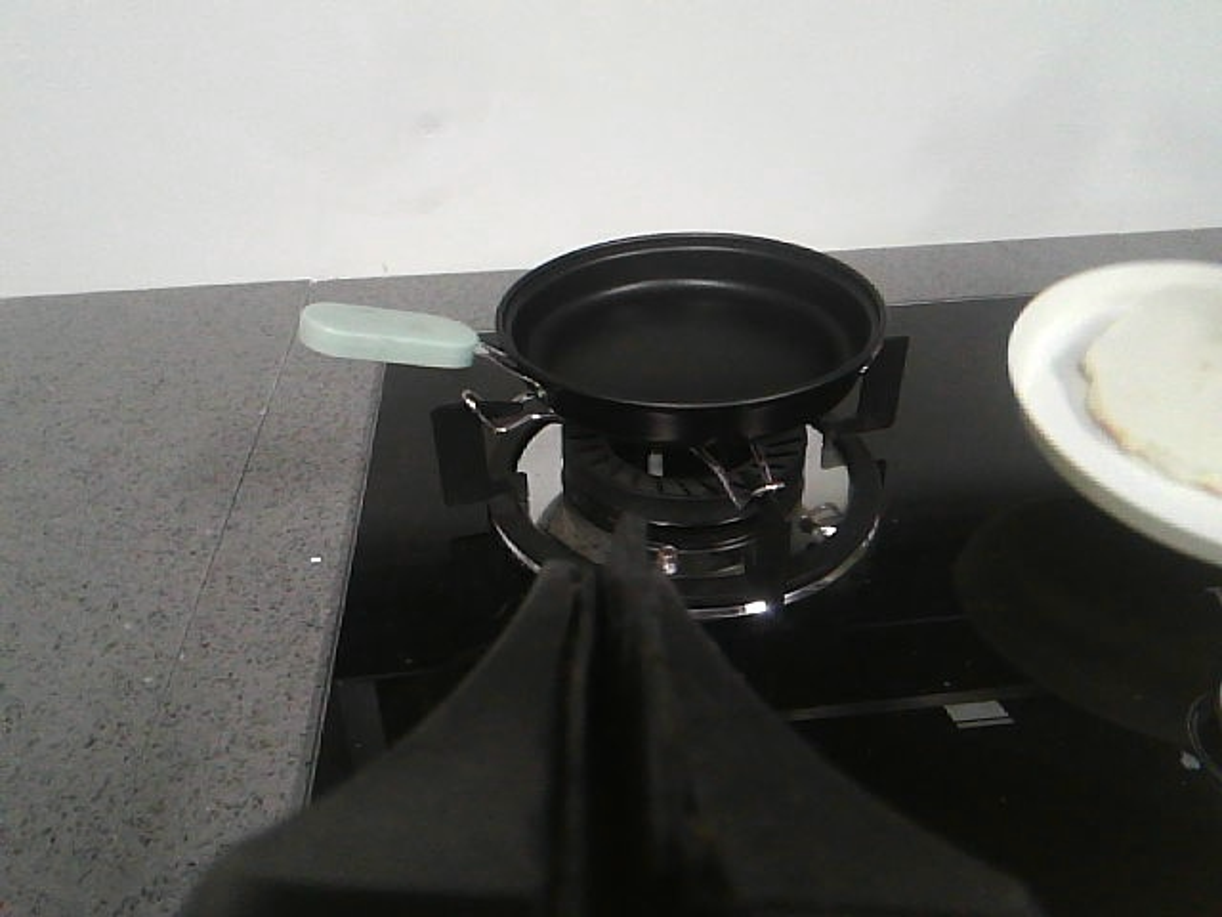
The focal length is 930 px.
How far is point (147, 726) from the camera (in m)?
0.331
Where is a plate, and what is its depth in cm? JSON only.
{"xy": [1054, 333], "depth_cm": 38.4}
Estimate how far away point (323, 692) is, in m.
0.343
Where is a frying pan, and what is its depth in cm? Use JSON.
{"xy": [684, 339], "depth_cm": 43.4}
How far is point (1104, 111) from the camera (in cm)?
65.1
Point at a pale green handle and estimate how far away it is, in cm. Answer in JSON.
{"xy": [337, 329], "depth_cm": 33.0}
